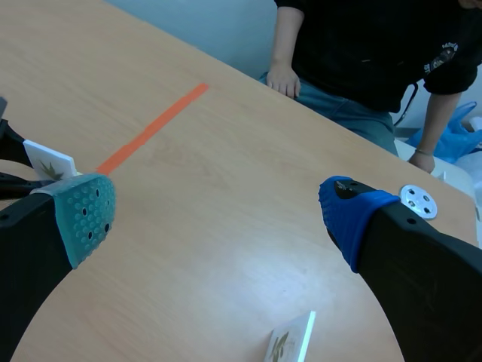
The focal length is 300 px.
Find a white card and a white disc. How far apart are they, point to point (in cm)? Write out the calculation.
White card: pixel (290, 338), depth ≈ 28.3 cm
White disc: pixel (414, 196), depth ≈ 57.6 cm
Offset in the image plane ≈ 31.4 cm
Depth offset = 57.6 - 28.3 = 29.3 cm
Distance = sqrt(offset in the image plane^2 + depth offset^2) = sqrt(31.4^2 + 29.3^2) = 42.9 cm
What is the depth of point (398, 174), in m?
0.60
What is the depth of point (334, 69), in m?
0.82
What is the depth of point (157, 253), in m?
0.37
